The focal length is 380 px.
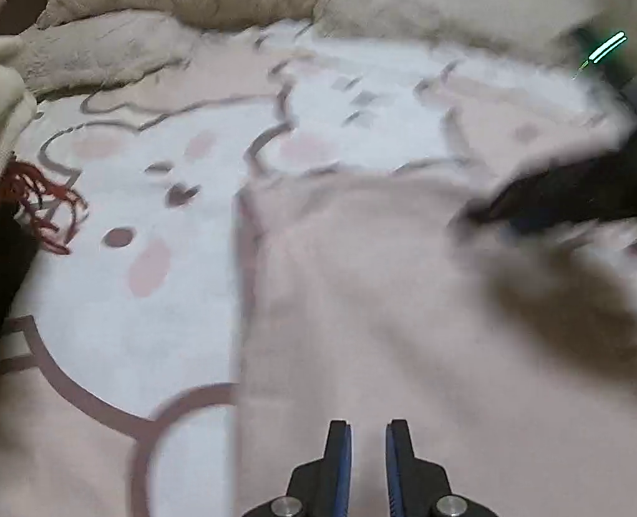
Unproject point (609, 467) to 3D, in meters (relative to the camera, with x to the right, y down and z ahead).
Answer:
(0.148, 0.100, 0.131)

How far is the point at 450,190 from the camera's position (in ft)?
0.878

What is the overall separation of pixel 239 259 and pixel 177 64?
0.410 meters

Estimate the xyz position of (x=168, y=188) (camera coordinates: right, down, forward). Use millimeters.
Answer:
(-116, -58, 280)

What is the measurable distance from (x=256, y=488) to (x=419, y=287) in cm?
13.1

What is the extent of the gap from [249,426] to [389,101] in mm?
349

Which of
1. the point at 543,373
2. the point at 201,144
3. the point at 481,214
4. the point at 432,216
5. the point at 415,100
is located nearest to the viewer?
the point at 543,373

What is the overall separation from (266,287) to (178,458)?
0.099 m

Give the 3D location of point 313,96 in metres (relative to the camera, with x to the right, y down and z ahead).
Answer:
(-0.009, -0.174, 0.387)

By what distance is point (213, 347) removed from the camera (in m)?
0.184

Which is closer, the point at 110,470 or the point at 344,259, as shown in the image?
the point at 110,470

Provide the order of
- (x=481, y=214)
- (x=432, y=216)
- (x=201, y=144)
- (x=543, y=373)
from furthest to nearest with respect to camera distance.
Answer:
1. (x=201, y=144)
2. (x=432, y=216)
3. (x=481, y=214)
4. (x=543, y=373)

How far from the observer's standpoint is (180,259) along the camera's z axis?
0.748ft

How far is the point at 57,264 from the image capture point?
0.740 feet

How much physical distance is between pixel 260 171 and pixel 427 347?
0.188 meters

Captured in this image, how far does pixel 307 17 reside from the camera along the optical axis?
0.613m

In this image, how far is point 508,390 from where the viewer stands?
161 millimetres

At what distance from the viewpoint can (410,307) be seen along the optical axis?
0.192 m

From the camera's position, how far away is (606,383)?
0.163 m

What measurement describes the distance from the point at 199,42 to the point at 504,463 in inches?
26.98

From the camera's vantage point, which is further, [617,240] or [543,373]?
[617,240]

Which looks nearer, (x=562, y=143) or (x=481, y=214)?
(x=481, y=214)

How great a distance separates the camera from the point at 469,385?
0.163 meters
